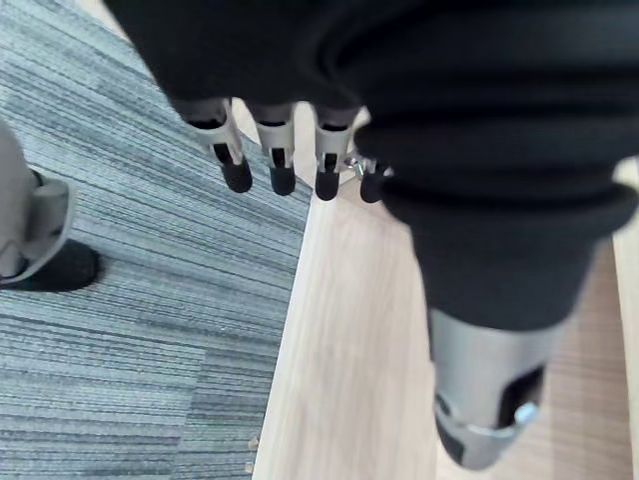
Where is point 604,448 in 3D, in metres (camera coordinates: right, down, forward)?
(0.366, 0.264, 0.387)

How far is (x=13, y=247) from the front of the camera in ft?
0.54

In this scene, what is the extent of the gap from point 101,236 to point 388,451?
542 millimetres

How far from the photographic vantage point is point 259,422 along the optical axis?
466 millimetres

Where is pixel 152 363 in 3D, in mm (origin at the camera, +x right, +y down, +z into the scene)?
(-233, 154, 404)

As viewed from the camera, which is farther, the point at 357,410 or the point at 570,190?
the point at 357,410

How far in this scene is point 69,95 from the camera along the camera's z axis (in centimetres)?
40.4

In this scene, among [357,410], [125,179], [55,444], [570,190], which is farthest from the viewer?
[357,410]

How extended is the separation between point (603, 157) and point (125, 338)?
0.48 meters

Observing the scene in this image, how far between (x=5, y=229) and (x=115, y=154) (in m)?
0.32

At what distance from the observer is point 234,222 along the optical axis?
0.50m

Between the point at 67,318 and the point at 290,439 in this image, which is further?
the point at 290,439

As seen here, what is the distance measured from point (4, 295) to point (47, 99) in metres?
0.25

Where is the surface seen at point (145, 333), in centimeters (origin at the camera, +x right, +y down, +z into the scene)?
(-24.3, 11.4, 40.5)

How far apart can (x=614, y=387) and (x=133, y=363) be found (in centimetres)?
64.0

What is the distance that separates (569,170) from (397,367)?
56.1cm

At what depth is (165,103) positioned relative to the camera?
18.57 inches

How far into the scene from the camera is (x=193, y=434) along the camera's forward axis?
16.40 inches

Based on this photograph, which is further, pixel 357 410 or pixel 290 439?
pixel 357 410

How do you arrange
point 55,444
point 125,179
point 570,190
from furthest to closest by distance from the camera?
point 125,179 > point 55,444 > point 570,190

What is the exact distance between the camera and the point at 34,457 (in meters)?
0.33

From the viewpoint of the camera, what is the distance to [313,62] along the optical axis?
5.0cm

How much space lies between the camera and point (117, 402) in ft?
1.24
